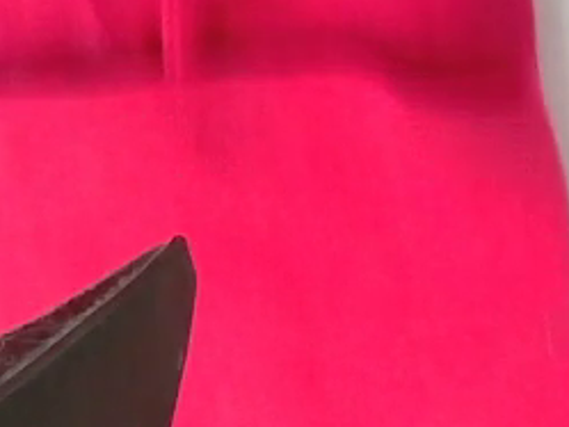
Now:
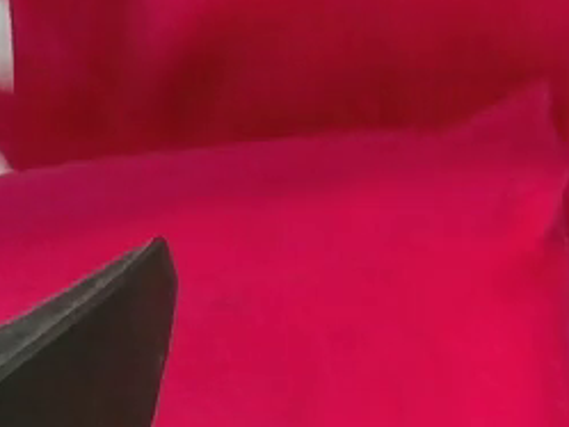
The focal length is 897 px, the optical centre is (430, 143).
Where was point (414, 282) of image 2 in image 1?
[340, 304]
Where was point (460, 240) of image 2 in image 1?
[401, 259]
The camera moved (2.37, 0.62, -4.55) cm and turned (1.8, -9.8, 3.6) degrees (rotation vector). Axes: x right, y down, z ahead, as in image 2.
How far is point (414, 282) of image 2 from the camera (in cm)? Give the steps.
Match in image 1: (340, 304)
Lens distortion: small
Corrected for the turn = (340, 304) rotated by (-1.8, 9.8, -3.6) degrees = (505, 334)
Shift in x = 505 - 414 = 91 px
Pixels from centre = 505 - 430 = 75 px
Depth = (focal length * move right - pixels from centre * move ahead) / shift = (897 * 2.37 - 75 * (-4.55)) / 91 = (2125.89 - (-341.25)) / 91 = 2467.14 / 91 = 27.1 cm
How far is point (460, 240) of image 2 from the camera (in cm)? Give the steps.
Match in image 1: (401, 259)
Lens distortion: small
Corrected for the turn = (401, 259) rotated by (-1.8, 9.8, -3.6) degrees = (564, 286)
Shift in x = 564 - 460 = 104 px
Pixels from centre = 564 - 430 = 134 px
Depth = (focal length * move right - pixels from centre * move ahead) / shift = (897 * 2.37 - 134 * (-4.55)) / 104 = (2125.89 - (-609.7)) / 104 = 2735.59 / 104 = 26.3 cm
